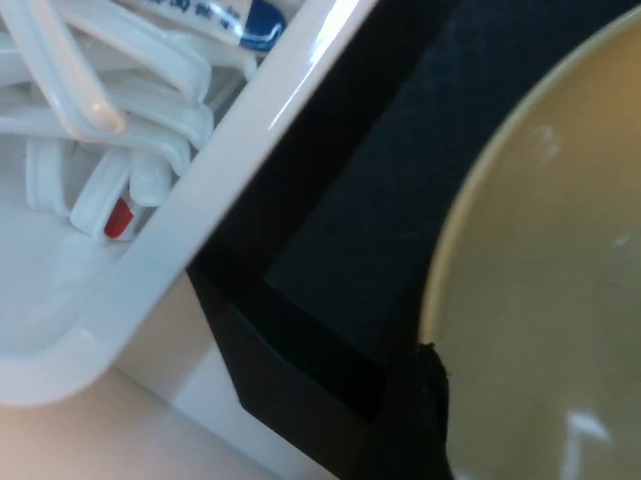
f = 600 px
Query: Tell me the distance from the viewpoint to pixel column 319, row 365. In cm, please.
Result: I'd say 23.3 cm.
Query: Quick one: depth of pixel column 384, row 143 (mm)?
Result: That's 242 mm.
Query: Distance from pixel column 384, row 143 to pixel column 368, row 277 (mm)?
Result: Around 55 mm, point to point.
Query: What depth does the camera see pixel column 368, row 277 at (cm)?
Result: Approximately 24.7 cm.
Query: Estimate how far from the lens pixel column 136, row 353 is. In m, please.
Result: Somewhere near 0.253 m.
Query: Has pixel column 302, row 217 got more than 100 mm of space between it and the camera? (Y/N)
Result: Y
